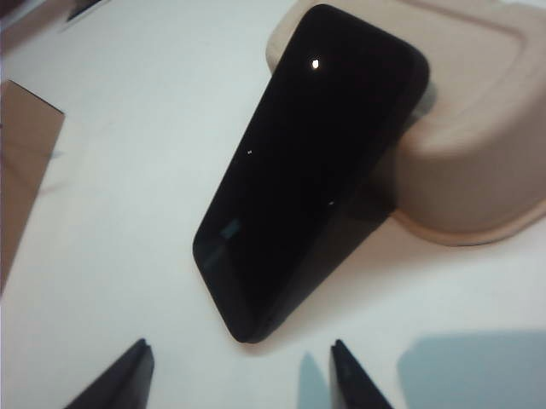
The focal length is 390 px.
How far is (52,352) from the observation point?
0.289 m

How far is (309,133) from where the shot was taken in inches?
7.14

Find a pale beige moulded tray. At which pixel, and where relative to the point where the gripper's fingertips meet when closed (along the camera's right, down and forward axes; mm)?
(478,145), offset (84, -59, 50)

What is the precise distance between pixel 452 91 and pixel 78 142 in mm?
384

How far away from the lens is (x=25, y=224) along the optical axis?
39.6 cm

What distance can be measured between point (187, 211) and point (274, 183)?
110mm

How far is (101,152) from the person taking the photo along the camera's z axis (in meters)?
0.382

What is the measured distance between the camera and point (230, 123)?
0.996ft

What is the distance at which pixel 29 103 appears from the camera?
0.425 meters

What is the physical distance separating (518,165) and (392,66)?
0.206 feet

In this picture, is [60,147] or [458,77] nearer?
[458,77]

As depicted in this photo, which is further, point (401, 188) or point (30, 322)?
point (30, 322)

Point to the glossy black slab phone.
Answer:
(307, 170)

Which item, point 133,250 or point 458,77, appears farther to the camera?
point 133,250

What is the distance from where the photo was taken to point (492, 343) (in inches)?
6.18

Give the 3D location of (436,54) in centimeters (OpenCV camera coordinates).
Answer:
(6.9, -6.5, 17.0)

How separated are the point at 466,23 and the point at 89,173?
339mm

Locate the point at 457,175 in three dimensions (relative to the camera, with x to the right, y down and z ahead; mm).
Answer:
(71, -11, 154)

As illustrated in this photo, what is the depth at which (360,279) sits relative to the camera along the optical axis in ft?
0.642
